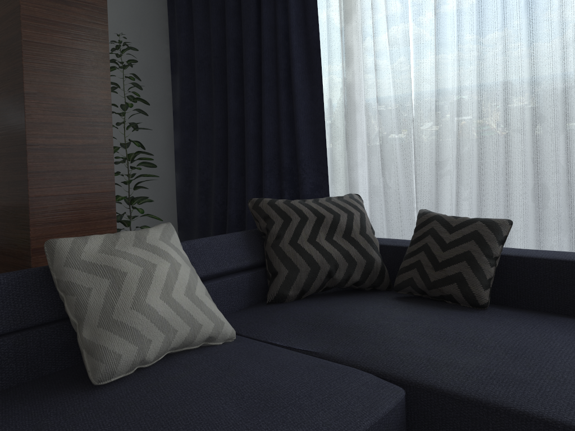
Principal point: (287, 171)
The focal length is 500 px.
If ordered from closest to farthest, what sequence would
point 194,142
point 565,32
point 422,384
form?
point 422,384 → point 565,32 → point 194,142

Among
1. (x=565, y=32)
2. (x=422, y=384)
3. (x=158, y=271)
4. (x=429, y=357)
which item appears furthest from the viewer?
(x=565, y=32)

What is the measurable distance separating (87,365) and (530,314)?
1.48 metres

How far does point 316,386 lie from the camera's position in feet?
4.21

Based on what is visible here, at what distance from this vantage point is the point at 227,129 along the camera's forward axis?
12.8ft

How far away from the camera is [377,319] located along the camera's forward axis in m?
1.72

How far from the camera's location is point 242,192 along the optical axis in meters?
3.80

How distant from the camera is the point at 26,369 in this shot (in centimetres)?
141

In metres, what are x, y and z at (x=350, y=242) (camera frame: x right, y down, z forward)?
(0.28, 0.31, 2.18)

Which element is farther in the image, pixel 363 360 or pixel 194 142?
pixel 194 142

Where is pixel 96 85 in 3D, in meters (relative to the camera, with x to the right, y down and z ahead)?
(-1.02, -0.46, 2.66)

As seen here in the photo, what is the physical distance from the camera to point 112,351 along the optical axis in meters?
1.33

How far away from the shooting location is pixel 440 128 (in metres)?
2.75

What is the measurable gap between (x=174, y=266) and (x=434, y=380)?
84cm

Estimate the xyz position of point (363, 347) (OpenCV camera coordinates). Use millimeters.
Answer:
(234, 541, 1524)

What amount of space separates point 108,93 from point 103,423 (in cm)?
195

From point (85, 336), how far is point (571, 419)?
1.20 m

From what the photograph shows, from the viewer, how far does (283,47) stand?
345 centimetres

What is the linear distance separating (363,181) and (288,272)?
49.6 inches

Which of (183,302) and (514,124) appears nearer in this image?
(183,302)

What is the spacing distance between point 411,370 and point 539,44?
182cm

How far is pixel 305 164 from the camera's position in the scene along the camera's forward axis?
3337 mm

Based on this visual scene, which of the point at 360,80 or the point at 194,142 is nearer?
the point at 360,80
